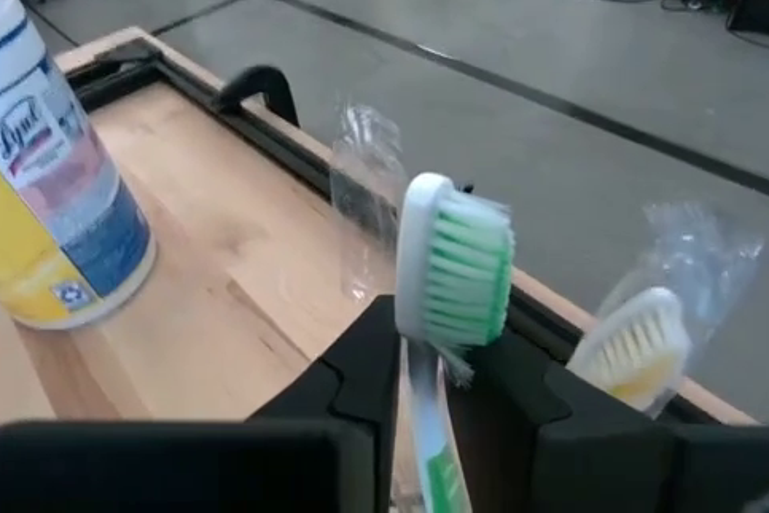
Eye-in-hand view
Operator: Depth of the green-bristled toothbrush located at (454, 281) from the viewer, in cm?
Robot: About 8.4 cm
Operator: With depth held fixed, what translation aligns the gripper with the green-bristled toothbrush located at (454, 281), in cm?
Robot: Right 0.3 cm, up 1.8 cm
